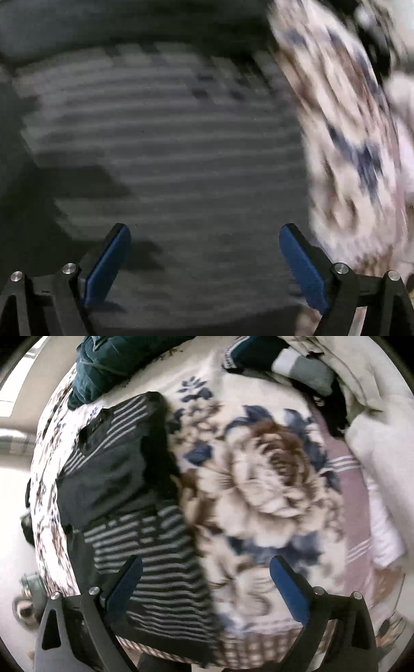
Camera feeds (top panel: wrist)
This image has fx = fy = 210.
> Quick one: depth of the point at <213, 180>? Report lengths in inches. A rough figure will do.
That's 8 inches.
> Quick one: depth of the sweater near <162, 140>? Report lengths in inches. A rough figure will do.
That's 8 inches.
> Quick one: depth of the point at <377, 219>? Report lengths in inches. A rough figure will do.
That's 9 inches.
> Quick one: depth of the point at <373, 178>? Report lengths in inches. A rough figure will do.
That's 9 inches.
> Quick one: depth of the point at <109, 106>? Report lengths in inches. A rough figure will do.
That's 7 inches.
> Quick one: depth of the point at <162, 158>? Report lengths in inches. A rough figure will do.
That's 8 inches.
